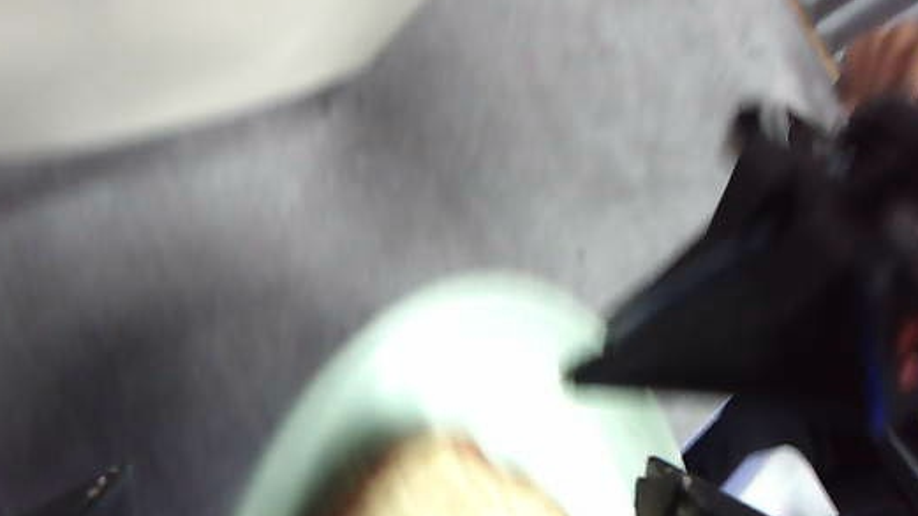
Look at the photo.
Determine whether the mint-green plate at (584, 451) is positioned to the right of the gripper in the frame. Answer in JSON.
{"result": true}

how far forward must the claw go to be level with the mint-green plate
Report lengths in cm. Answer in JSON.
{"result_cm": 15.0}

